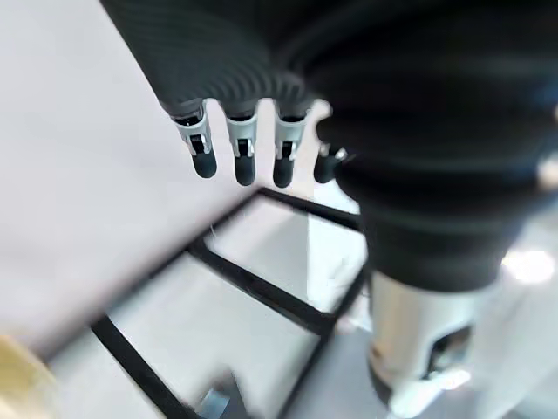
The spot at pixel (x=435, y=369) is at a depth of 2.5 in.
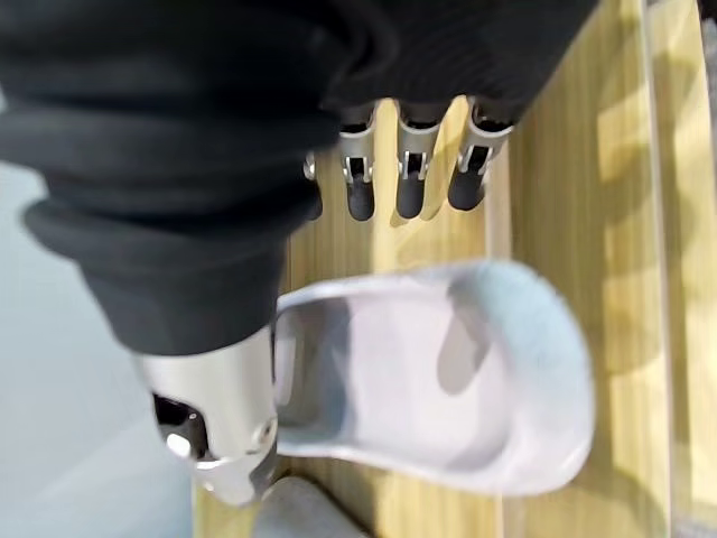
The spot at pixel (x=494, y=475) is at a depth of 5.1 in.
